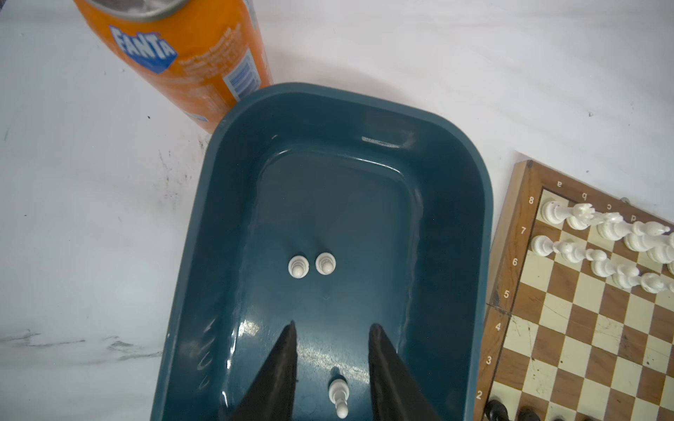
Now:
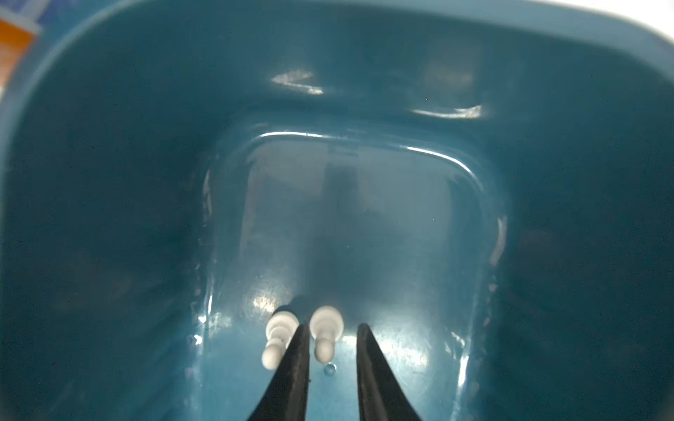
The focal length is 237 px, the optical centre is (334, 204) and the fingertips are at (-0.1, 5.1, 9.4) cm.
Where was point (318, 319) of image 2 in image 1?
[322, 258]
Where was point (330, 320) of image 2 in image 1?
[328, 260]
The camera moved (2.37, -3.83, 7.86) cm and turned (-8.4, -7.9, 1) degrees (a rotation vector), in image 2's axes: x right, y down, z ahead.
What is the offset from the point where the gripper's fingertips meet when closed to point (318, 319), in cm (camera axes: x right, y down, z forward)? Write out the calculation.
In image 1: (322, 258)
Lens distortion: small
Corrected for the turn = (322, 258) rotated by (8.4, 7.9, -1) degrees = (355, 222)
Disparity in y = 222 - 319 = -97 px
Pixels from centre = 222 - 204 = 18 px
Depth = (focal length * move down - pixels from centre * move ahead) / disparity = (237 * (-3.83) - 18 * 7.86) / (-97) = (-907.71 - 141.48) / (-97) = -1049.19 / (-97) = 10.8 cm
Right of the camera: about -0.7 cm
Down from the camera: about 4.9 cm
From the fingertips = (right, down, depth) - fingertips = (-0.7, 4.9, 10.8) - (-0.1, 5.1, 9.4) = (-0.6, -0.2, 1.4) cm
Is that point where the fingertips would close? maybe
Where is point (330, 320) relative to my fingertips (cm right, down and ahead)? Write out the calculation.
In image 1: (328, 260)
Lens distortion: small
Corrected for the turn = (328, 260) rotated by (8.4, 7.9, -1) degrees = (361, 224)
Disparity in y = 224 - 320 = -96 px
Pixels from centre = 224 - 204 = 20 px
Depth = (focal length * move down - pixels from centre * move ahead) / disparity = (237 * (-3.83) - 20 * 7.86) / (-96) = (-907.71 - 157.2) / (-96) = -1064.91 / (-96) = 11.1 cm
Right of the camera: about -0.2 cm
Down from the camera: about 5.0 cm
From the fingertips = (right, down, depth) - fingertips = (-0.2, 5.0, 11.1) - (-0.1, 5.1, 9.4) = (-0.1, -0.1, 1.7) cm
Is that point where the fingertips would close? maybe
